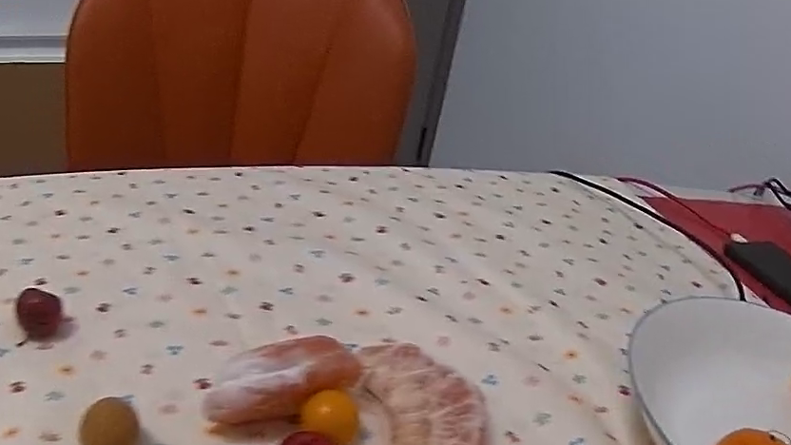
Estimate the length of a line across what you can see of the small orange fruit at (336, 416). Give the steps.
True size: about 2.5 cm
Opposite edges: (306, 401), (359, 428)
Size in the image = sqrt((359 - 306)^2 + (428 - 401)^2) = 59 px
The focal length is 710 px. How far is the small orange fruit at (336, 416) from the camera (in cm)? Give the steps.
Distance = focal length * true size / size in the image = 710 * 2.5 / 59 = 30.1 cm
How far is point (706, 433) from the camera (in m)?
0.35
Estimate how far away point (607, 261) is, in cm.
51.0
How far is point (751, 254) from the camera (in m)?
0.57
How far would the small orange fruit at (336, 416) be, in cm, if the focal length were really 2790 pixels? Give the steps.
Distance = focal length * true size / size in the image = 2790 * 2.5 / 59 = 118.2 cm
